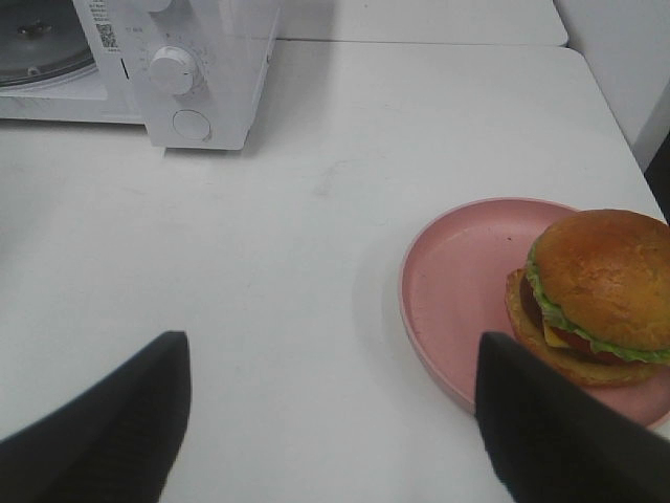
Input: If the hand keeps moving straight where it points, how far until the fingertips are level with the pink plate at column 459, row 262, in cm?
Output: 29.3 cm ahead.
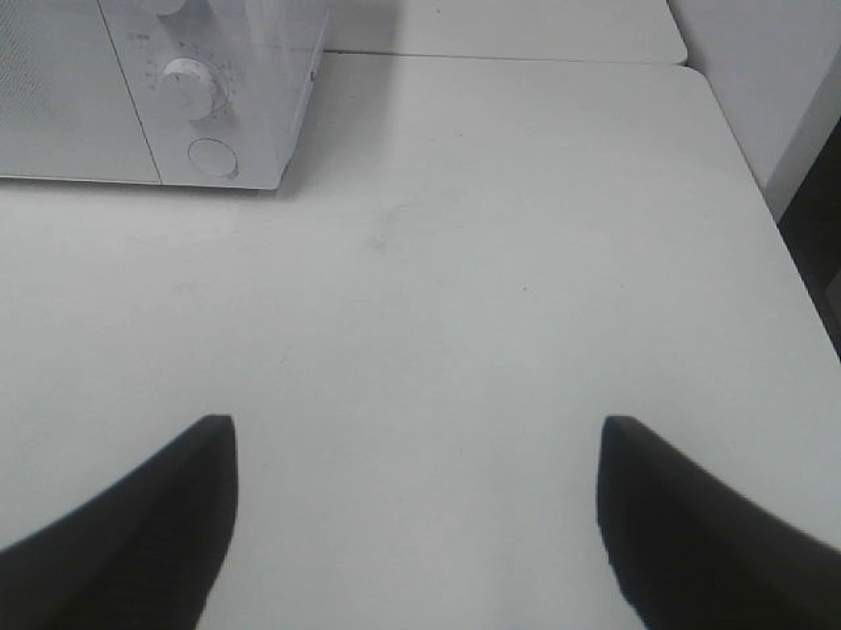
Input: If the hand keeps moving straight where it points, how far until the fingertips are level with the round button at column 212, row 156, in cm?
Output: 40.2 cm ahead.
